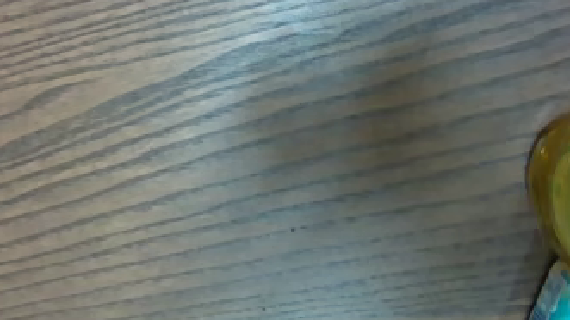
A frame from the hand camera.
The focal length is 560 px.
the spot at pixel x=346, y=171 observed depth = 22.4 centimeters
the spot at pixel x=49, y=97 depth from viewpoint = 23.5 centimeters
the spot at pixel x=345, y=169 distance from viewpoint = 22.4 centimeters
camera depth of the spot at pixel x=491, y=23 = 20.5 centimeters
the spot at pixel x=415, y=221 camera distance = 22.4 centimeters
